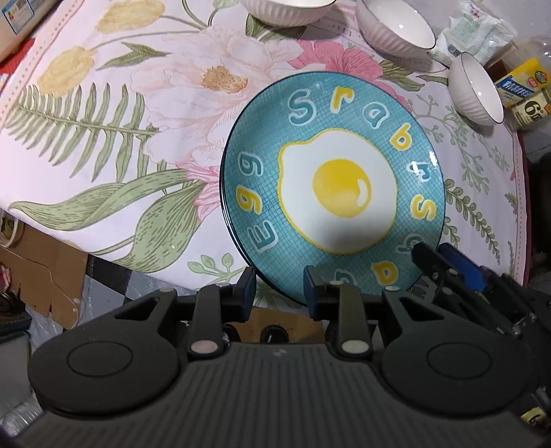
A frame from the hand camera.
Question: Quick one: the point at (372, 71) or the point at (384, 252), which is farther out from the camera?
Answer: the point at (372, 71)

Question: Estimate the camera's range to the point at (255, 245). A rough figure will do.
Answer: approximately 7 in

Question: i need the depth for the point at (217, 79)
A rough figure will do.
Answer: approximately 9 in

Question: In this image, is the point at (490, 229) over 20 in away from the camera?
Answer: no

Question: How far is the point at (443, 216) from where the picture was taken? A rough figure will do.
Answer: approximately 8 in

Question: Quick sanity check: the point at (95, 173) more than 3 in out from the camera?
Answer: yes

